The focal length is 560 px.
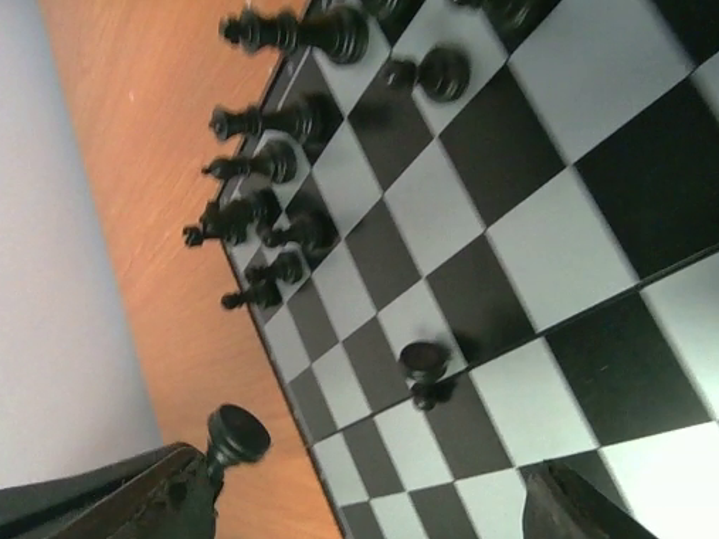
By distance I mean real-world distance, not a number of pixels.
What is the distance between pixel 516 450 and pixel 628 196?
82mm

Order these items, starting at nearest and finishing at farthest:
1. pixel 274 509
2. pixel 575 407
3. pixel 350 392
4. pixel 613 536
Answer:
pixel 613 536, pixel 575 407, pixel 350 392, pixel 274 509

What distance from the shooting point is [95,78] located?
50.4 centimetres

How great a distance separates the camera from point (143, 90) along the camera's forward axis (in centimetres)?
40.7

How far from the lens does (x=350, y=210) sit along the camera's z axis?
204 mm

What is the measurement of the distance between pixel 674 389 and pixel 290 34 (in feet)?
0.46

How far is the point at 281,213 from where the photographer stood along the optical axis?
24.7cm

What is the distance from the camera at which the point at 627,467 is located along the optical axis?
134 millimetres

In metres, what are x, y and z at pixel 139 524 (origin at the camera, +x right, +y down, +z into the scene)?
(-0.026, 0.030, 0.064)

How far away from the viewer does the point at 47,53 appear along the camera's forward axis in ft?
2.24

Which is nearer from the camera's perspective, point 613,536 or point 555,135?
point 613,536

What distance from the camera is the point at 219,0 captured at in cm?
28.8

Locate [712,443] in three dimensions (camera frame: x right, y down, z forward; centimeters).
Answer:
(7.6, 3.7, 11.6)

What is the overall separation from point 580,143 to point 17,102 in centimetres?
71.0

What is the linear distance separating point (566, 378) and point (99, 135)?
1.693ft

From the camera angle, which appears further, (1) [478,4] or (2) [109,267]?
(2) [109,267]

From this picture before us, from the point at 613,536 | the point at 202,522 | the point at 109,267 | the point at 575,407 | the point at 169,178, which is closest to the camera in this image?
the point at 613,536

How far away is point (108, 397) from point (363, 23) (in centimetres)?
57.7

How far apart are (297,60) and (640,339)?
15.6 centimetres

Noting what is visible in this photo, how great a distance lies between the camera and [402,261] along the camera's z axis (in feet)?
0.61

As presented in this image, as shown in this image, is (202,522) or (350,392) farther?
(350,392)

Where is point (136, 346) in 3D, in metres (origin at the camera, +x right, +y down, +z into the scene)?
(-0.239, 0.083, 0.595)

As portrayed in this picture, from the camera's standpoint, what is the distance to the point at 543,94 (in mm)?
133
